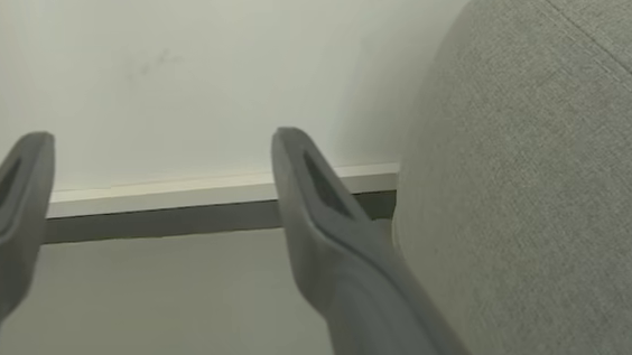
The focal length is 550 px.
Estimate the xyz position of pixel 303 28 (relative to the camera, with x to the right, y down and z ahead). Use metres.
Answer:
(-0.009, -0.114, 0.420)

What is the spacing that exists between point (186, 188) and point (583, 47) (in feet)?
1.14

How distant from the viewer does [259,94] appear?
451 mm

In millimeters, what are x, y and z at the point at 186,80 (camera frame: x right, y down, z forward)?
(-103, -79, 432)

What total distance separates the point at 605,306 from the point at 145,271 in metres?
0.41

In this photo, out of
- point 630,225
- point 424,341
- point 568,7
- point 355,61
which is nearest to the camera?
point 424,341

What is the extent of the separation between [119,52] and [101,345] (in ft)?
0.84

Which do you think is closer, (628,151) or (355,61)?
(628,151)

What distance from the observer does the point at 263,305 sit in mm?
497

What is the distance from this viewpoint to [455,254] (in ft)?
0.98

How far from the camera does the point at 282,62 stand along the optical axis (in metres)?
0.43

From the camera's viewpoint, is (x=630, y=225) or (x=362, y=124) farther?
(x=362, y=124)

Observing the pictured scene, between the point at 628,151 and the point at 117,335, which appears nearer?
the point at 628,151

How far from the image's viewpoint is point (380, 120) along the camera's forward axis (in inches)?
19.07

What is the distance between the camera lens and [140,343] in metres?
0.47

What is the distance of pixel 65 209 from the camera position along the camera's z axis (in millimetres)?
488

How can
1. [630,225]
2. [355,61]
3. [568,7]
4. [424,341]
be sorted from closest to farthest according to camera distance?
1. [424,341]
2. [630,225]
3. [568,7]
4. [355,61]

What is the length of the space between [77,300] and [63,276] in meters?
0.04

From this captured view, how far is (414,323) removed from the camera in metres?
0.08

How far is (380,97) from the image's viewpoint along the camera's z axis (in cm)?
47.1

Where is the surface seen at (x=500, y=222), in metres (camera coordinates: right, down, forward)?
(0.075, 0.018, 0.256)

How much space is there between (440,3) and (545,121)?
0.701 feet

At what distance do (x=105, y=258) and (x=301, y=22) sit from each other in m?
0.30
